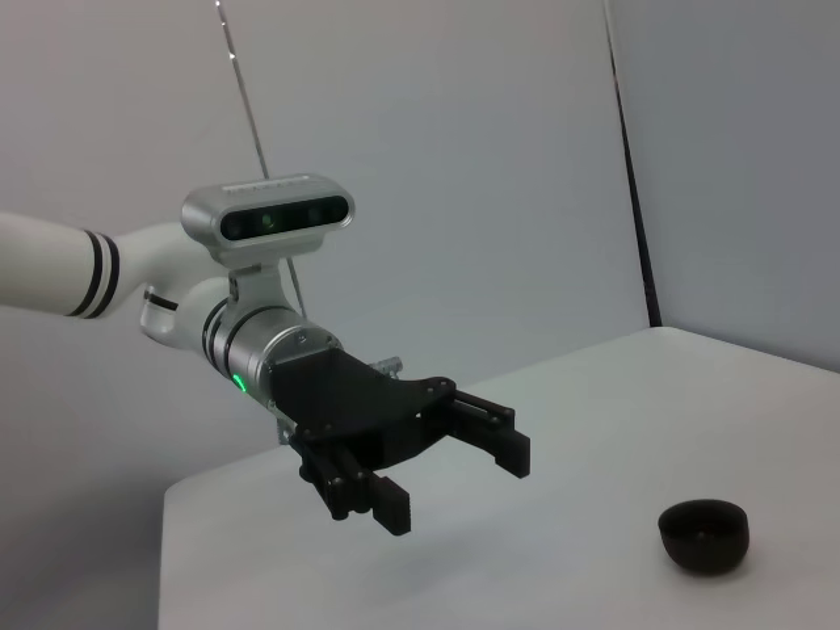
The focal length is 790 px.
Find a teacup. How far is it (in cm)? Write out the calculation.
Position in the image: (704, 534)
Opposite edges: (703, 499), (703, 575)
Span in pixels = 575 - 499 = 76 px
Actual span: about 4.7 cm
Depth = focal length * actual span / span in pixels = 790 * 4.7 / 76 = 48.9 cm
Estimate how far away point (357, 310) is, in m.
0.833
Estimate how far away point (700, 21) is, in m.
0.735
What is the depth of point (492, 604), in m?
0.490
